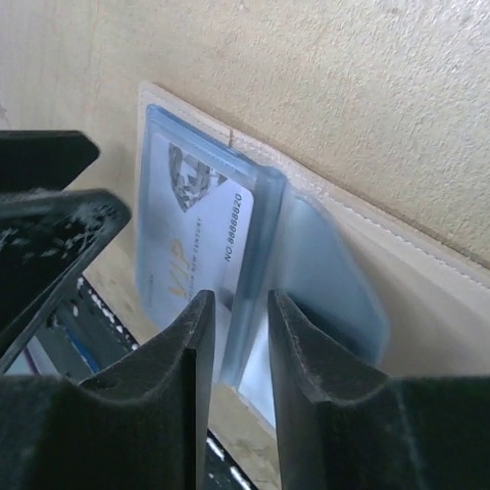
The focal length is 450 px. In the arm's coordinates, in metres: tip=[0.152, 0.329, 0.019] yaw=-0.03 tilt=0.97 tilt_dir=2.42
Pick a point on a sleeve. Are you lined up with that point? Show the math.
Sleeve: at (325, 277)
Going straight down, the gripper lands at: (245, 295)
Offset right in the picture ≈ 0.027 m
Offset up in the picture ≈ 0.013 m
Picture right, in the arm's axes = (cos(yaw), sin(yaw)) = (cos(-0.03), sin(-0.03)) = (1.000, -0.030)
Picture up, in the arm's axes = (-sin(yaw), cos(yaw)) = (0.030, 1.000)
Move = offset right · picture right + offset up · picture up = 0.027 · (1.000, -0.030) + 0.013 · (0.030, 1.000) = (0.027, 0.012) m
Target = tip + move = (0.152, 0.329) + (0.027, 0.012) = (0.179, 0.341) m
Length of the move = √(0.027² + 0.012²) = 0.030 m
Lined up (within 0.02 m)? 0.030 ≥ 0.02, so no
